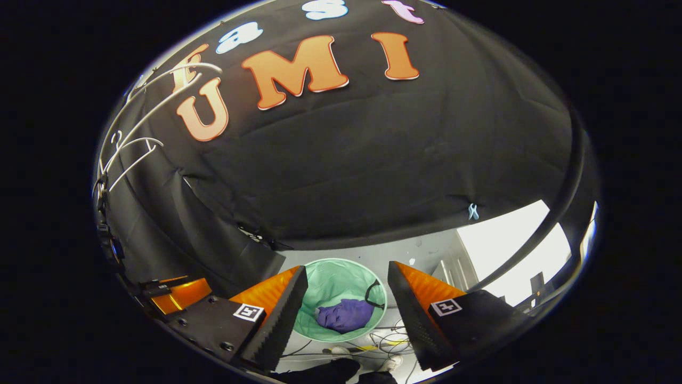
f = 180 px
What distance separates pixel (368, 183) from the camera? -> about 897 millimetres
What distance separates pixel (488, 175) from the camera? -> about 804 millimetres
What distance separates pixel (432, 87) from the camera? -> about 525 millimetres
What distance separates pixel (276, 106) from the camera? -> about 590 millimetres
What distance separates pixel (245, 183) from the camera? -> about 878 millimetres
